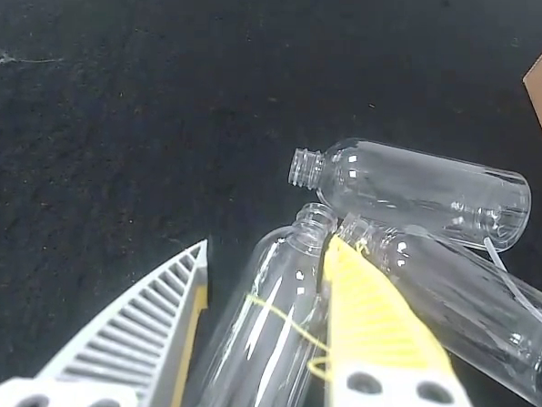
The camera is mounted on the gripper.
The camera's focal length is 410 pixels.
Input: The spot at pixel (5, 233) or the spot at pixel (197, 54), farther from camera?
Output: The more distant is the spot at pixel (197, 54).
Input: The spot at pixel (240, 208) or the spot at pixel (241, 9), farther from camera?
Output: The more distant is the spot at pixel (241, 9).
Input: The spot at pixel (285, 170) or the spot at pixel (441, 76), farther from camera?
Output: The more distant is the spot at pixel (441, 76).
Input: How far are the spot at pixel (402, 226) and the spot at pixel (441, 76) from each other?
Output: Just about 172 mm.
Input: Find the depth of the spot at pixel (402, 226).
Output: The camera is 196 mm from the spot at pixel (402, 226).
